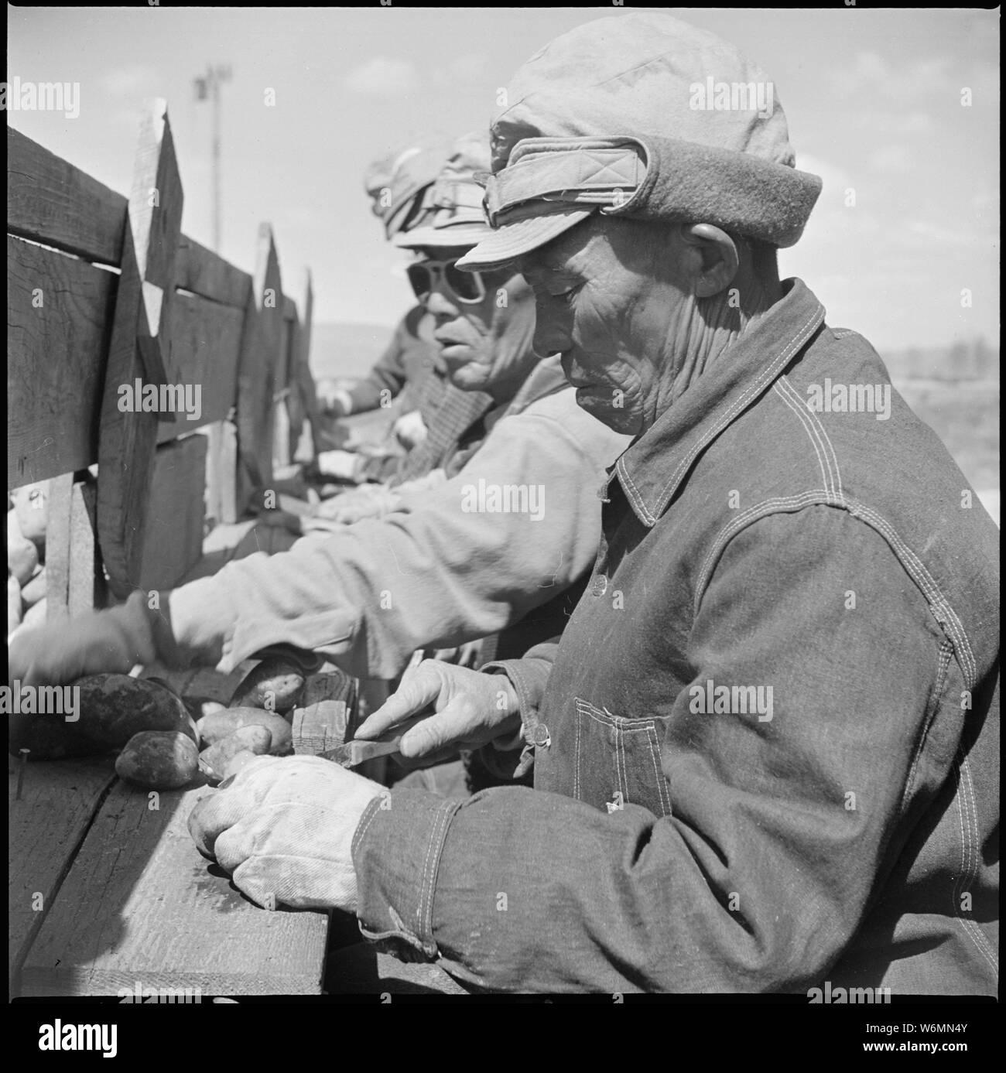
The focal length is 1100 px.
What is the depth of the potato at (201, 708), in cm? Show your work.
Opposite edges: (191, 718), (225, 705)
True size ≈ 8.6 cm
Size in the image = √((225 - 191)² + (718 - 705)²) = 36 px
Distance = focal length · true size / size in the image = 1100 · 8.6 / 36 = 262.8 cm
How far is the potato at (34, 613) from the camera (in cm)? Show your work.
Opposite edges: (22, 626), (46, 607)
True size ≈ 9.1 cm
Size in the image = √((46 - 22)² + (626 - 607)²) = 31 px
Distance = focal length · true size / size in the image = 1100 · 9.1 / 31 = 322.9 cm
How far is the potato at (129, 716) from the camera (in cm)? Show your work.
Opposite edges: (74, 726), (191, 718)
True size ≈ 22.8 cm
Size in the image = √((191 - 74)² + (726 - 718)²) = 117 px
Distance = focal length · true size / size in the image = 1100 · 22.8 / 117 = 214.4 cm
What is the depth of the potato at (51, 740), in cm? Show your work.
Opposite edges: (9, 751), (106, 752)
True size ≈ 18.6 cm
Size in the image = √((106 - 9)² + (752 - 751)²) = 97 px
Distance = focal length · true size / size in the image = 1100 · 18.6 / 97 = 210.9 cm
